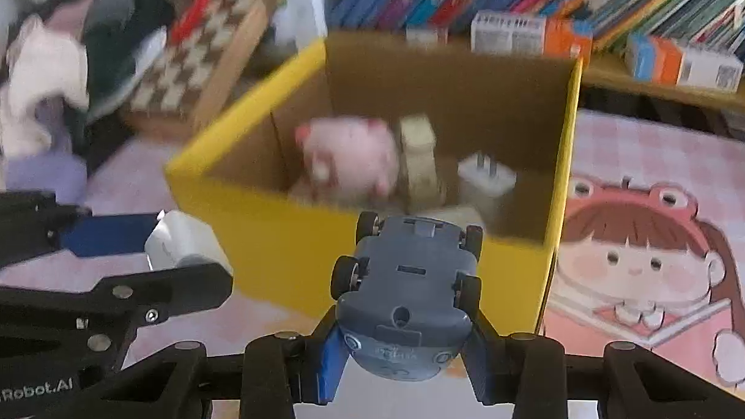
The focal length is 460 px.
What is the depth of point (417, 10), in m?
0.569
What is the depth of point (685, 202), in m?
0.365
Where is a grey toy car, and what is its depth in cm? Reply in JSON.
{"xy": [408, 284], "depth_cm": 11.5}
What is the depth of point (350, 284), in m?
0.119
